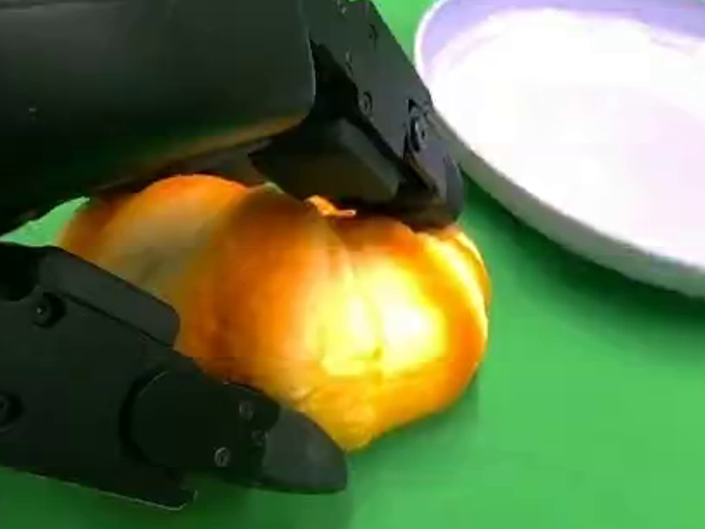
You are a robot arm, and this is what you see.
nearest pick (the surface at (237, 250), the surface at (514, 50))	the surface at (237, 250)
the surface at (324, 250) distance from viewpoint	0.129 meters
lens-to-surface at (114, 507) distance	0.141 meters
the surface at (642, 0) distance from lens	0.318 meters
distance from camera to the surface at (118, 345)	0.086 meters
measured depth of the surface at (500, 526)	0.151 meters
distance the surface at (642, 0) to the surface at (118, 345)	0.311 meters
